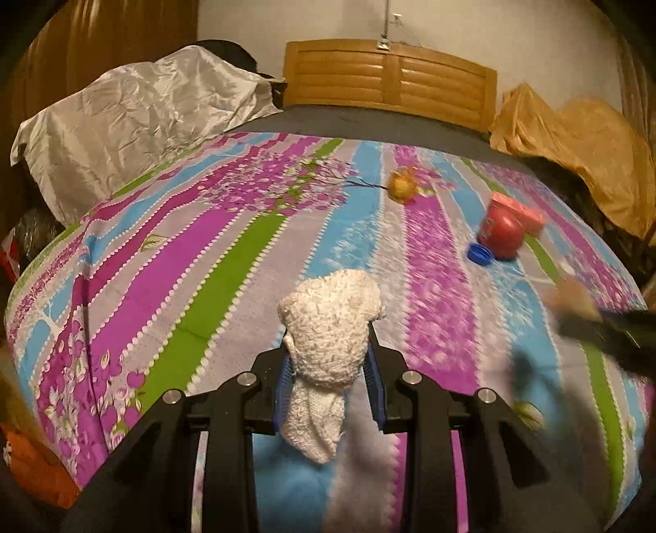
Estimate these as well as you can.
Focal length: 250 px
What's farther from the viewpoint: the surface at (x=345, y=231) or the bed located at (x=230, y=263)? surface at (x=345, y=231)
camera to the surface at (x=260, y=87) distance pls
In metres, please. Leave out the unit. 1.107
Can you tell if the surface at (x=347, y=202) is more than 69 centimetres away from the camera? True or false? False
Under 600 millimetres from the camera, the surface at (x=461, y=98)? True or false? False
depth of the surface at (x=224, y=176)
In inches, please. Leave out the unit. 19.0
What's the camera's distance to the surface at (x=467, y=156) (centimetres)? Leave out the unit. 78.8
